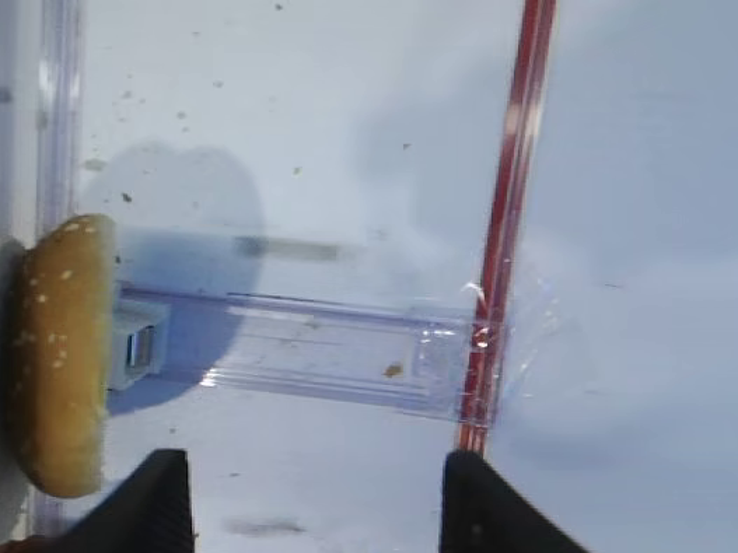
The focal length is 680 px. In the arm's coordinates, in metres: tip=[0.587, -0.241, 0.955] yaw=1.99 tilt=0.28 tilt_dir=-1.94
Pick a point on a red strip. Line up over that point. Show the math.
Red strip: pixel (530, 70)
Spot straight below the gripper: (387, 336)
Offset right in the image ≈ 0.045 m
Offset up in the image ≈ 0.094 m
Image right, in the arm's axes = (cos(yaw), sin(yaw)) = (cos(1.99), sin(1.99)) = (-0.407, 0.913)
Image up, in the arm's axes = (-sin(yaw), cos(yaw)) = (-0.913, -0.407)
Move = offset right * image right + offset up * image up = 0.045 * (-0.407, 0.913) + 0.094 * (-0.913, -0.407) = (-0.104, 0.003) m
Goal = tip + move = (0.587, -0.241) + (-0.104, 0.003) = (0.483, -0.238) m
Length of the move = sqrt((-0.104)^2 + 0.003^2) = 0.104 m
Lined up before the move (within 0.02 m)? 0.104 >= 0.02, so no
